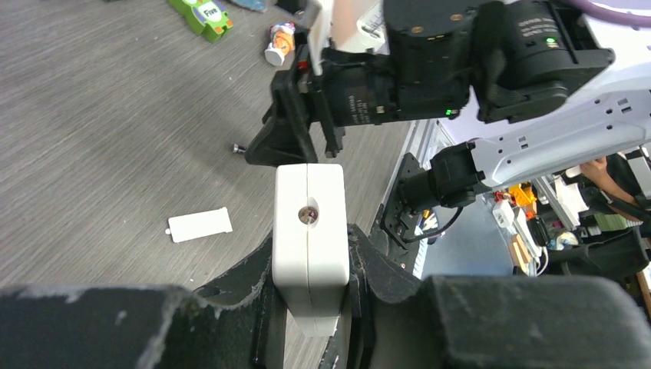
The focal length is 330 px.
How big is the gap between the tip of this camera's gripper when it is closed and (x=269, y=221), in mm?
248

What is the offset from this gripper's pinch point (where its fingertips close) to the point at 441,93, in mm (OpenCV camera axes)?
(92, -89, 104)

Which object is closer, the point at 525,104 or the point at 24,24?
the point at 525,104

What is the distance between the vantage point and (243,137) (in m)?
0.40

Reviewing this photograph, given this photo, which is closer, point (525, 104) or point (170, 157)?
point (525, 104)

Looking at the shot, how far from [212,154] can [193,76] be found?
0.10 meters

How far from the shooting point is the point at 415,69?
0.742 feet

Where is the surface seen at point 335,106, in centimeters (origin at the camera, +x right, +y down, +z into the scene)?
(0.9, -6.6, 28.0)

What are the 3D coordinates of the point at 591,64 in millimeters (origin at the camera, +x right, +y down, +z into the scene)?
(184, -83, 227)

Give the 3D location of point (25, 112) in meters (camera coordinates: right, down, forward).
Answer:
(-0.241, -0.058, 0.264)

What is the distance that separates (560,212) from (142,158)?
1.44 metres

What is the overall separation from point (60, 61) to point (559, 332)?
39.0 cm

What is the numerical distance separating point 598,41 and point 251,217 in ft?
1.12

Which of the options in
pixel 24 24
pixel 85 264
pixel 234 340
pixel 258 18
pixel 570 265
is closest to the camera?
pixel 234 340

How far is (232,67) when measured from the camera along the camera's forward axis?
42.8cm

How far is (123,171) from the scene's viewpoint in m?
0.30

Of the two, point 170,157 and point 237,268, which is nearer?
point 237,268

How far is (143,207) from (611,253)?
3.03 metres

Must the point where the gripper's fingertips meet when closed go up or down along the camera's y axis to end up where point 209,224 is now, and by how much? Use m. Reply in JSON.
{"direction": "down", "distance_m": 0.022}

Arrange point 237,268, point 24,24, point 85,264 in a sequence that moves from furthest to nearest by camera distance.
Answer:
point 24,24 > point 85,264 > point 237,268

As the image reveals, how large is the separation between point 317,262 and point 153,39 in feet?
1.26

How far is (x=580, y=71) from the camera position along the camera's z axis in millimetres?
230

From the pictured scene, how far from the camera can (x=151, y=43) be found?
0.36m

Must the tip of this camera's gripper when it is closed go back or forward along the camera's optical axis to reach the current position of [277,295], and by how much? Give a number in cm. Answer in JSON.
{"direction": "back", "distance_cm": 5.6}

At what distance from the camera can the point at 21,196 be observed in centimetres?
24.5

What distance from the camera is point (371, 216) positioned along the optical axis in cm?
52.0

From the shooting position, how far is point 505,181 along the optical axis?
1.510 feet
